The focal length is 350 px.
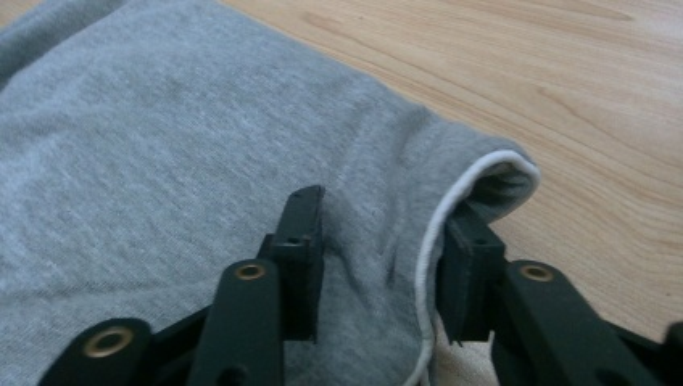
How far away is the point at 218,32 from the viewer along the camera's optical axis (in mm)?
161

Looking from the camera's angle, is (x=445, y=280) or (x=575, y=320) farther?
(x=445, y=280)

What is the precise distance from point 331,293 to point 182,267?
1.70 inches

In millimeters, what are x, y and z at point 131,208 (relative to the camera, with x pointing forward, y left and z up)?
(109, 65, -5)

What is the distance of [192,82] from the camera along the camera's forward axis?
140 millimetres

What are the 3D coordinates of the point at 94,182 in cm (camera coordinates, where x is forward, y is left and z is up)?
(11.5, 8.2, 0.4)

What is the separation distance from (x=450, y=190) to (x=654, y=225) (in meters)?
0.091

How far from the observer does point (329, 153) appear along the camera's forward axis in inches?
4.54

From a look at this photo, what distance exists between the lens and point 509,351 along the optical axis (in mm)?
62

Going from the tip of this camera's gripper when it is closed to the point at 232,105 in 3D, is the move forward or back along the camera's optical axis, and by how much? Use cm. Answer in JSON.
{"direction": "forward", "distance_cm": 2.1}

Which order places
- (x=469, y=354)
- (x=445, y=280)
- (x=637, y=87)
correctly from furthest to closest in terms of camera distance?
(x=637, y=87) > (x=469, y=354) > (x=445, y=280)

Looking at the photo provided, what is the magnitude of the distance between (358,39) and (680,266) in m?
0.152

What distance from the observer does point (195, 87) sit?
0.139 metres

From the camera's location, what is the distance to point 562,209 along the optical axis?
124mm

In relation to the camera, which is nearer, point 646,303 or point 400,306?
point 400,306

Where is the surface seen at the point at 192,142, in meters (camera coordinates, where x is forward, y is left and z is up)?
(0.125, 0.053, 0.018)

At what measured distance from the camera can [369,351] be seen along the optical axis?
80 mm

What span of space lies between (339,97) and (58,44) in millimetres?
144

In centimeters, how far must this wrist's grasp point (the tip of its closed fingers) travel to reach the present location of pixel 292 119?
4.6

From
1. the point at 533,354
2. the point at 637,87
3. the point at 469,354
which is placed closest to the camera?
the point at 533,354

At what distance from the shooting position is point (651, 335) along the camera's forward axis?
0.347ft

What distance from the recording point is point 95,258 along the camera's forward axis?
100 mm

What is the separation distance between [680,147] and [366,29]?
13.7 centimetres

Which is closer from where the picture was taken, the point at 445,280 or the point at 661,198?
the point at 445,280

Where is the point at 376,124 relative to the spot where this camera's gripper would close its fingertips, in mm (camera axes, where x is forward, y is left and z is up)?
(5, -3, 31)

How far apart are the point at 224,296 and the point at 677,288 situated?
0.138 m

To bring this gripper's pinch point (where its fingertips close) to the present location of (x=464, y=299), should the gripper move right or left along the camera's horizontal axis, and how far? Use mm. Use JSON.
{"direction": "right", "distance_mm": 17}
